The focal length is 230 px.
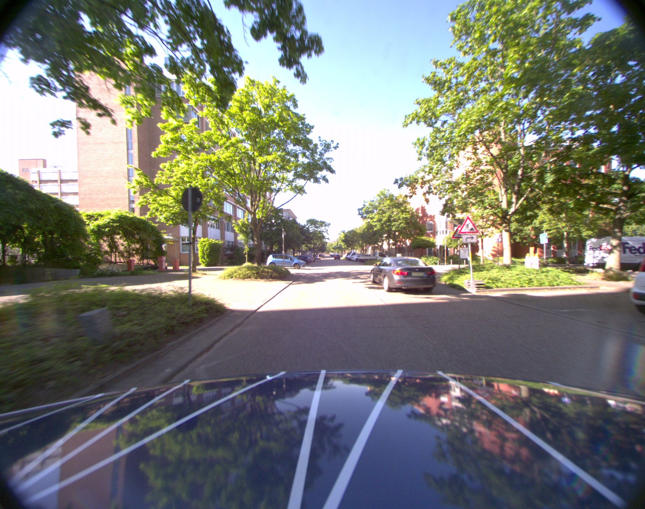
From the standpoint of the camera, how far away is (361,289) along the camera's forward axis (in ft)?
34.8

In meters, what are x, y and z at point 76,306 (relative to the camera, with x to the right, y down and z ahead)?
(-5.23, 1.04, 4.80)

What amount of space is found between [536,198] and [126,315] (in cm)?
2046

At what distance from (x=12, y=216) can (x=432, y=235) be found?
158 ft

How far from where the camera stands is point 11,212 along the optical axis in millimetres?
11846

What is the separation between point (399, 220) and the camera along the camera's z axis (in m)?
33.3

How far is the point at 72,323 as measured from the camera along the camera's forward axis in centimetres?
417

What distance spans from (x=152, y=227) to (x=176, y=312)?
73.8 ft

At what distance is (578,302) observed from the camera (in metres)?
6.92

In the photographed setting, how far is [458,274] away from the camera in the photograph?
11077 millimetres

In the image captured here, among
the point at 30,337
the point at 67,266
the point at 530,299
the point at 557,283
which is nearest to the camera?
the point at 30,337

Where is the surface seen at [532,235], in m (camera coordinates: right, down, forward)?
(30.28, -3.05, 32.93)

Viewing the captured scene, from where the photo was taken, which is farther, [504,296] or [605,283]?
[605,283]

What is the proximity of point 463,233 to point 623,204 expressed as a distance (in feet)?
23.6

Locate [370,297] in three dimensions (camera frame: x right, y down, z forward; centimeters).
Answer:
(178, 154, 869)

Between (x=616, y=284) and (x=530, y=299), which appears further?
(x=616, y=284)

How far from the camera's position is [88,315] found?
443 centimetres

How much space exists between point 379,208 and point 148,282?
24.6 metres

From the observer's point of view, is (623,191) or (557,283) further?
(623,191)

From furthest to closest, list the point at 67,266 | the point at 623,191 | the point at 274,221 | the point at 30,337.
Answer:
the point at 274,221, the point at 67,266, the point at 623,191, the point at 30,337

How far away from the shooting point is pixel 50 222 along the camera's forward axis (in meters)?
13.6

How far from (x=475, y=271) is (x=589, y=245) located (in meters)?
14.9

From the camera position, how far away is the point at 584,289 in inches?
330
